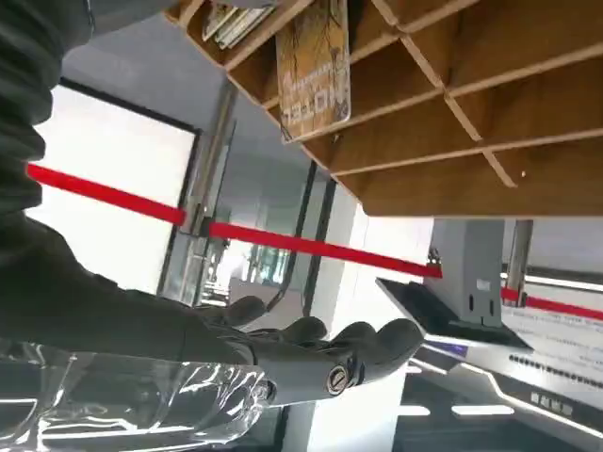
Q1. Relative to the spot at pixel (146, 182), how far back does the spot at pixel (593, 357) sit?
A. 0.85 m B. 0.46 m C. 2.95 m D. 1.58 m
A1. C

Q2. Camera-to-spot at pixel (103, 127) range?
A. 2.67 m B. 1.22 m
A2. A

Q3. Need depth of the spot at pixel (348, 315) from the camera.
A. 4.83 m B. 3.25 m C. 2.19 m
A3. B

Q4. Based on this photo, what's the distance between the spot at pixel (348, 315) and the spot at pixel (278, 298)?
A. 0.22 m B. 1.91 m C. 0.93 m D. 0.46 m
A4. B

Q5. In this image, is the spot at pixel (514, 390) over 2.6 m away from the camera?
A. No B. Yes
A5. B

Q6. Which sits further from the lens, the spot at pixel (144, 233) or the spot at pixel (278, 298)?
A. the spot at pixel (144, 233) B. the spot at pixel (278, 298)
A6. A

